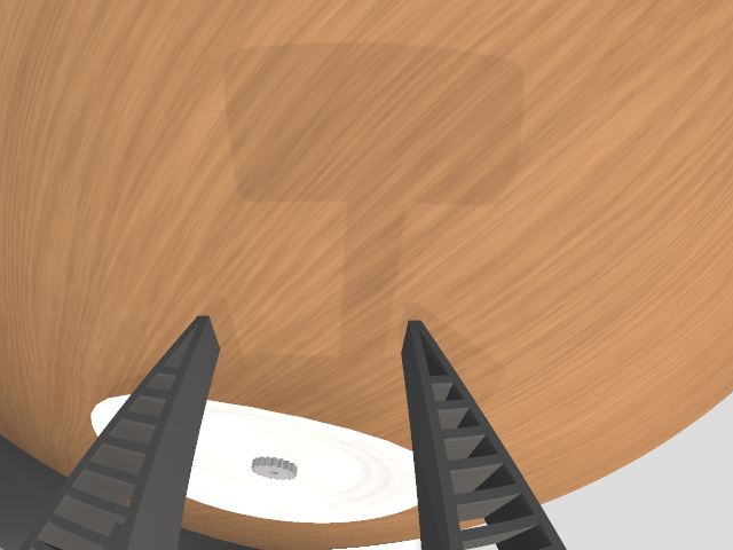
1. please estimate depth for the surface at (191, 338)
Answer in cm.
Around 9.7 centimetres
2. what is distance of the surface at (12, 199) to the camera
Answer in cm.
Around 8.9 centimetres
3. What is the depth value of the surface at (663, 261)? Answer in cm.
Around 11.9 centimetres
4. Which would the camera see as farther away: the gear @ (274, 468) or the surface at (58, 102)?
The gear @ (274, 468)
5. Quick one: the surface at (415, 16) nearer the lens than the plate @ (317, 458)?
Yes
6. i need the depth for the surface at (635, 132)
Answer in cm.
Around 8.5 centimetres
